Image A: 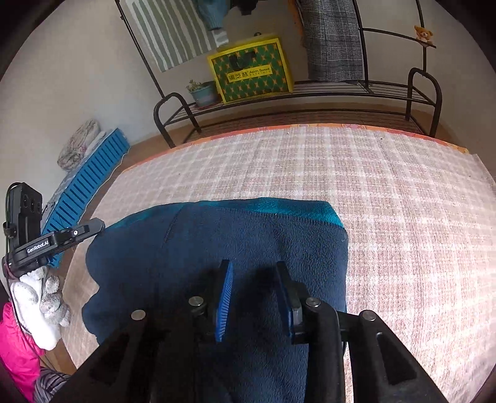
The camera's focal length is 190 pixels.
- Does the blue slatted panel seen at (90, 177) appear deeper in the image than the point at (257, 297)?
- yes
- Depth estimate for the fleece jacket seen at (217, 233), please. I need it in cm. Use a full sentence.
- The fleece jacket seen at (217, 233) lies at roughly 16.4 centimetres from the camera.
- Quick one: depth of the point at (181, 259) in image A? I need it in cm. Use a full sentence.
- Relative to the camera, the point at (181, 259) in image A sits at a depth of 15.6 centimetres.
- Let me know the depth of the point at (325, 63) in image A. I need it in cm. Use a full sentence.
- The depth of the point at (325, 63) in image A is 46.0 centimetres.
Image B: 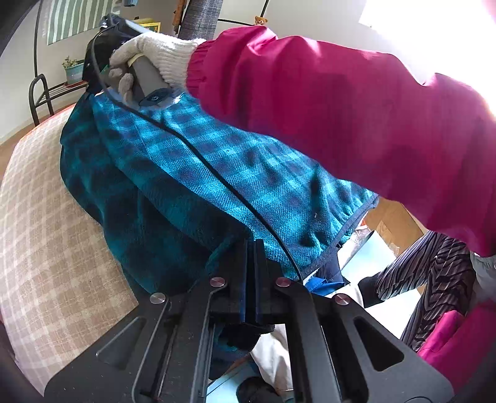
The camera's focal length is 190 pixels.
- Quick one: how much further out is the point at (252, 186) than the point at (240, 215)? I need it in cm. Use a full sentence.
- The difference in camera distance, the point at (252, 186) minus the point at (240, 215), is 3.6 centimetres.
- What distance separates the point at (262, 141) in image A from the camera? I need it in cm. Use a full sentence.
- The point at (262, 141) in image A lies at roughly 36.2 centimetres from the camera.
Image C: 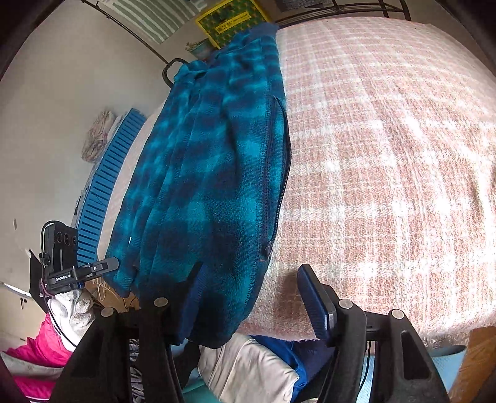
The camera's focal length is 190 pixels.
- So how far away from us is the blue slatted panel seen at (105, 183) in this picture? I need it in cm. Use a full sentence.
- The depth at the blue slatted panel seen at (105, 183) is 143.5 centimetres.
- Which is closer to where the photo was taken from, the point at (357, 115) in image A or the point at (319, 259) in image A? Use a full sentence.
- Depth-wise, of the point at (357, 115) in image A and the point at (319, 259) in image A, the nearer is the point at (319, 259) in image A.
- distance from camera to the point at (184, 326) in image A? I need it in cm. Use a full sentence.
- The point at (184, 326) in image A has a depth from the camera of 6.0 centimetres.
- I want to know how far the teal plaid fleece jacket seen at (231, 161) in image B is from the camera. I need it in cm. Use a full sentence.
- The photo places the teal plaid fleece jacket seen at (231, 161) in image B at a depth of 28.0 centimetres.
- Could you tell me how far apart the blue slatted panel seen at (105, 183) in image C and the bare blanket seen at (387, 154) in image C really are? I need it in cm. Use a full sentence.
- A straight line from the blue slatted panel seen at (105, 183) in image C to the bare blanket seen at (387, 154) in image C would be 202.1 centimetres long.
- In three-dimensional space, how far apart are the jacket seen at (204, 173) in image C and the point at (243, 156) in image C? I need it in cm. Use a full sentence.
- The straight-line distance between the jacket seen at (204, 173) in image C and the point at (243, 156) in image C is 4.2 centimetres.
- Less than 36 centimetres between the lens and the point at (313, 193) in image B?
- yes
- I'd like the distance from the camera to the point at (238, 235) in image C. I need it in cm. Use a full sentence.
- The depth of the point at (238, 235) in image C is 12.3 centimetres.
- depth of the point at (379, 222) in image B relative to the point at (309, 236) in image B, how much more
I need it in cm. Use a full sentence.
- The distance from the camera to the point at (379, 222) in image B minus the distance to the point at (309, 236) in image B comes out to 59.7 centimetres.
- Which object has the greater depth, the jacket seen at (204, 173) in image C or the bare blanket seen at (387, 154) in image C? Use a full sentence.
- Checking the jacket seen at (204, 173) in image C against the bare blanket seen at (387, 154) in image C, the farther from the camera turns out to be the jacket.
